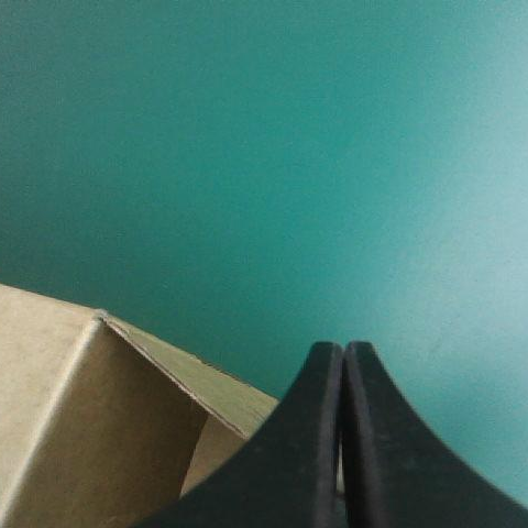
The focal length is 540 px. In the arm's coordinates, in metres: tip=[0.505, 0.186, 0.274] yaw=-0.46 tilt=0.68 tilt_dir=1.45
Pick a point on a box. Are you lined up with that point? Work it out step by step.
Box: at (108, 420)
Going straight down, the gripper lands at: (425, 389)
Offset right in the picture ~ -0.081 m
Offset up in the picture ~ -0.011 m
Picture right, in the arm's axes = (cos(yaw), sin(yaw)) = (cos(-0.46), sin(-0.46)) = (0.896, -0.444)
Picture up, in the arm's axes = (-sin(yaw), cos(yaw)) = (0.444, 0.896)
Move = offset right * picture right + offset up * picture up = -0.081 * (0.896, -0.444) + (-0.011) * (0.444, 0.896) = (-0.077, 0.026) m
Target = tip + move = (0.505, 0.186) + (-0.077, 0.026) = (0.428, 0.212) m
Distance to move = sqrt((-0.077)**2 + 0.026**2) = 0.081 m
Lined up (within 0.02 m)? 0.081 >= 0.02, so no
